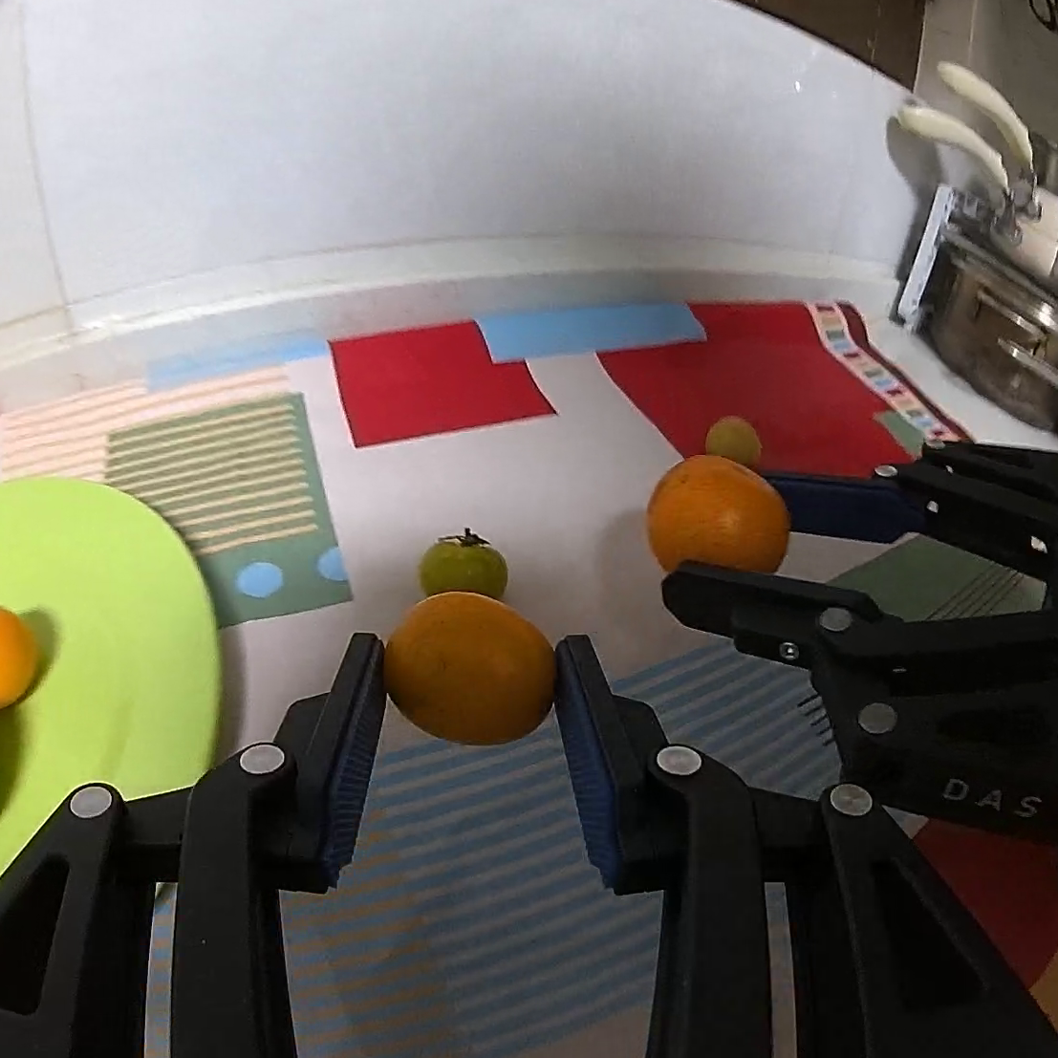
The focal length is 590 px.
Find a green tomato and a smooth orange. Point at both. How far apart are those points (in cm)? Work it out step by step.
Green tomato: pixel (463, 561), depth: about 19.6 cm
Smooth orange: pixel (712, 509), depth: about 14.2 cm
Gap across the image: about 6.7 cm
Depth gap = 19.6 - 14.2 = 5.4 cm
Straight-line distance = sqrt(gap across the image^2 + depth gap^2) = sqrt(6.7^2 + 5.4^2) = 8.6 cm
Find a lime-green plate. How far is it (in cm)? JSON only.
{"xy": [122, 708], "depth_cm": 15.7}
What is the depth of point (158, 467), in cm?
25.3
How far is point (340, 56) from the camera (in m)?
0.231
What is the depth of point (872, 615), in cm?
10.4
